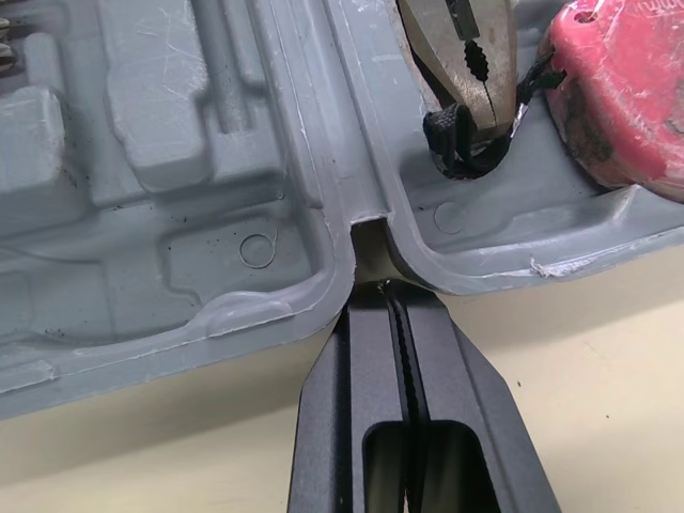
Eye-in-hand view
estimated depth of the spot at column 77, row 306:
9.0 cm
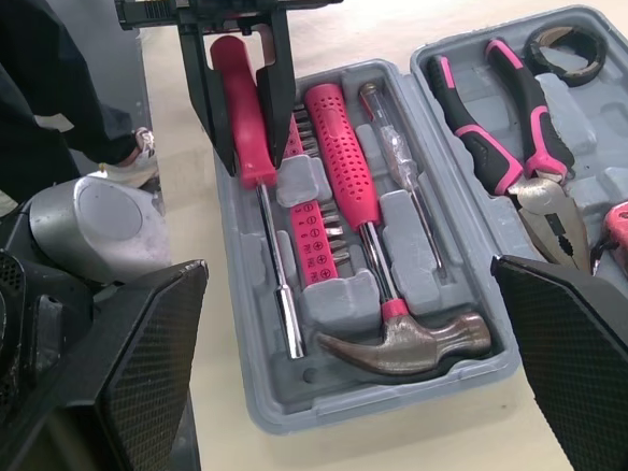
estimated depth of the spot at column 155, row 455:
6.8 cm
